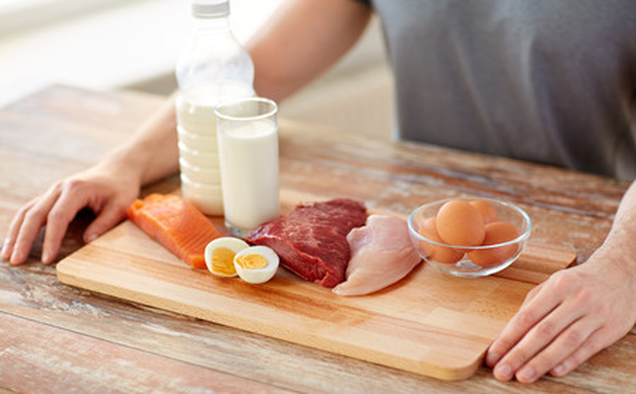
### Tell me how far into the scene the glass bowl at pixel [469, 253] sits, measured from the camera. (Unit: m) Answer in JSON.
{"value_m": 1.22}

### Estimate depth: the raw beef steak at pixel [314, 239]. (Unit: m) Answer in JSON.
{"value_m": 1.25}

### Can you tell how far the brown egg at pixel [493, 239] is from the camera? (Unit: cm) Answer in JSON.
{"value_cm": 121}

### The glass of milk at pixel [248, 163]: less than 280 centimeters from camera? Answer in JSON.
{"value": true}

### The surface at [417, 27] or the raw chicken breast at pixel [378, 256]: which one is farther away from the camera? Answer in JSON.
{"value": "surface at [417, 27]"}

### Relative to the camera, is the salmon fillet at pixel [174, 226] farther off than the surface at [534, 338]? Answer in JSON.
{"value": true}

